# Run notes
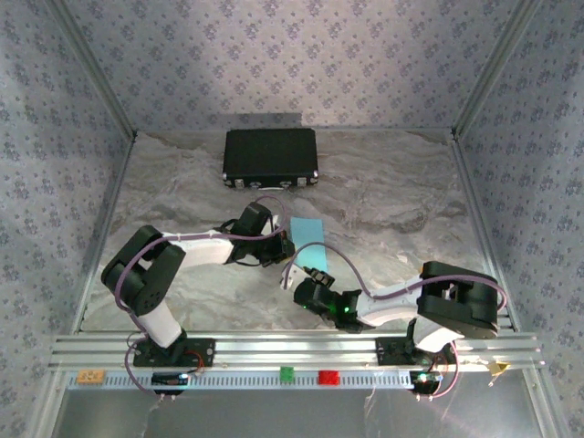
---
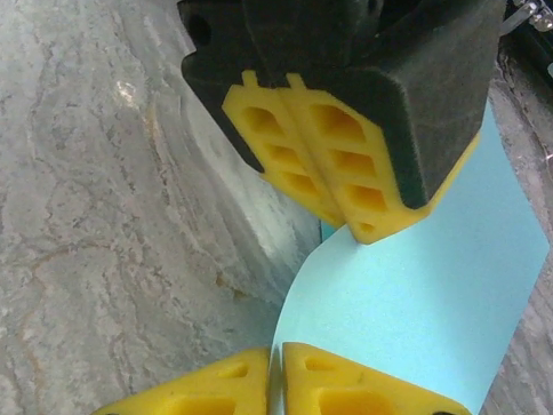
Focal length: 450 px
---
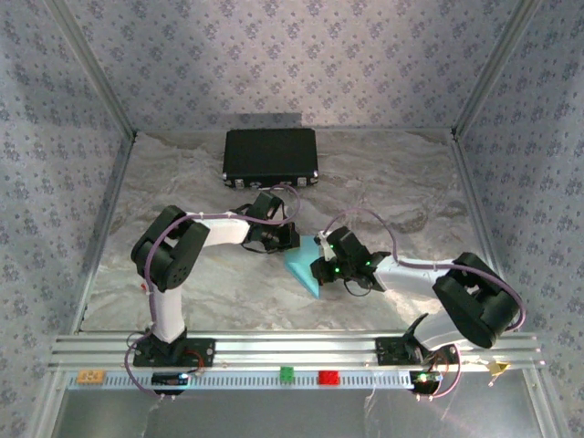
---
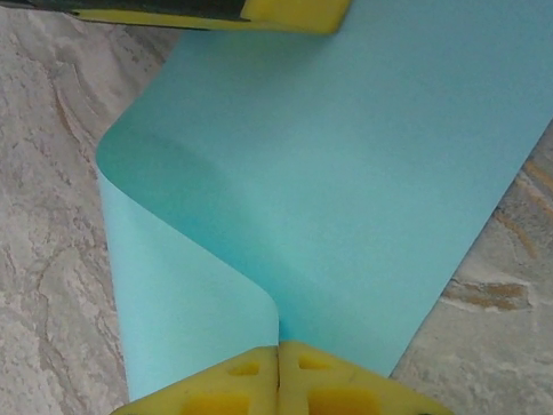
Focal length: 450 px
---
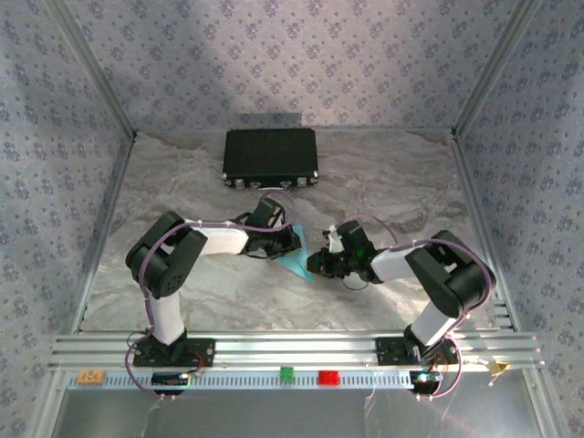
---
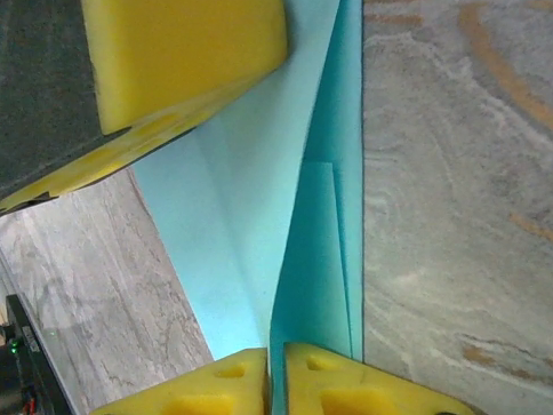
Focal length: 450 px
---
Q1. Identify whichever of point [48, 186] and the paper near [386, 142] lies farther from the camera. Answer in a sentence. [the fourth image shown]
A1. Comparing point [48, 186] with the paper near [386, 142], the object at greater depth is point [48, 186].

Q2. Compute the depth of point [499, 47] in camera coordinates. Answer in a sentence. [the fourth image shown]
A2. From where the picture was taken, point [499, 47] is about 4 inches away.

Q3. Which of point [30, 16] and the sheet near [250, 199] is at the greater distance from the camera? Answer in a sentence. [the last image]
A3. Comparing point [30, 16] with the sheet near [250, 199], the object at greater depth is the sheet near [250, 199].

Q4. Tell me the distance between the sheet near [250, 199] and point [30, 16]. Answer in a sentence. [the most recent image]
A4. A straight line from the sheet near [250, 199] to point [30, 16] would be 2 inches long.

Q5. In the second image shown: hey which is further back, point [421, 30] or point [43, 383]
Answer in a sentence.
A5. Of point [421, 30] and point [43, 383], the more remote from the camera is point [43, 383].

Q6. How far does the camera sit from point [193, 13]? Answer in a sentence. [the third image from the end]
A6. Relative to the camera, point [193, 13] sits at a depth of 3 inches.

